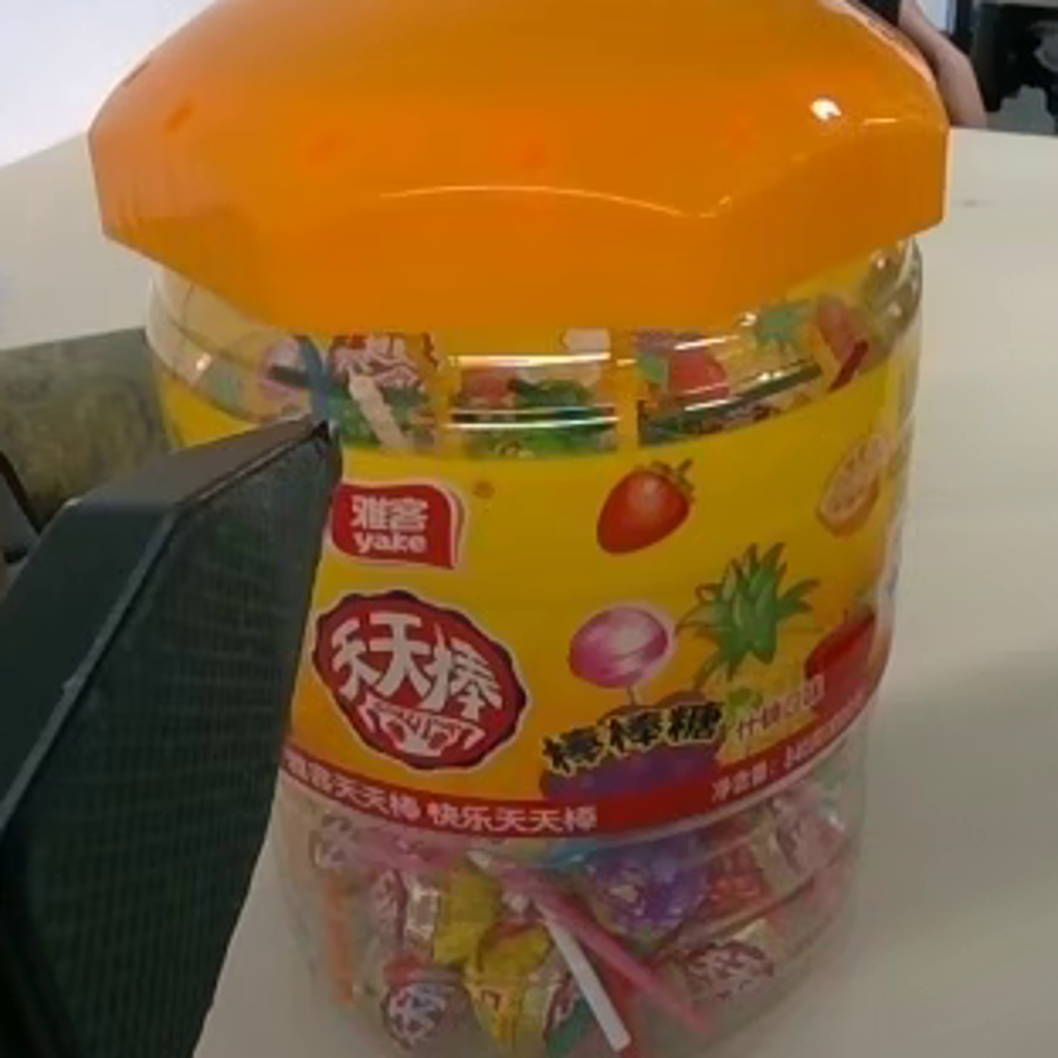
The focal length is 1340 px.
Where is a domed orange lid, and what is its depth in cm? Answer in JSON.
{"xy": [506, 116], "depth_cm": 16.7}
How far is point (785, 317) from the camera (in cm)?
18.6
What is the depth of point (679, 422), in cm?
18.4
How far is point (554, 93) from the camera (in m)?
0.170
